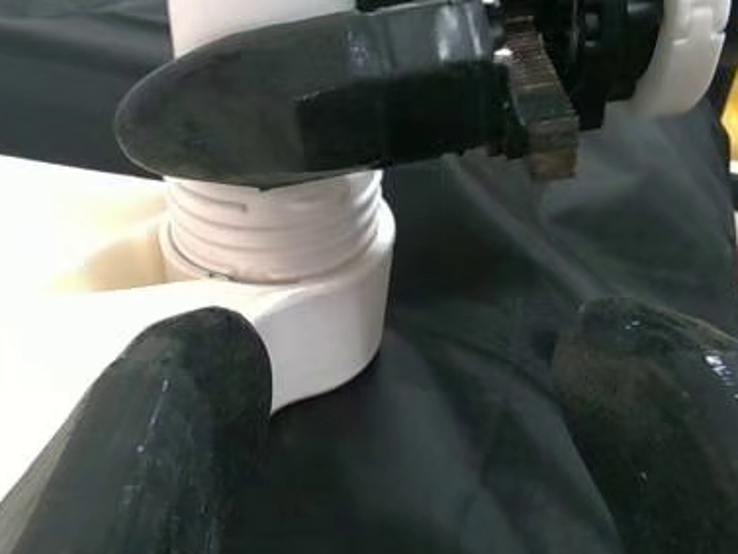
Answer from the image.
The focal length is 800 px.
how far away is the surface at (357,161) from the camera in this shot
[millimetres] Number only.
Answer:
131
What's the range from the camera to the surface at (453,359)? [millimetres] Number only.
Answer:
198
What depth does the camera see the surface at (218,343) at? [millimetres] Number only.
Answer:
87
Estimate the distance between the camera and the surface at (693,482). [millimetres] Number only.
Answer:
68
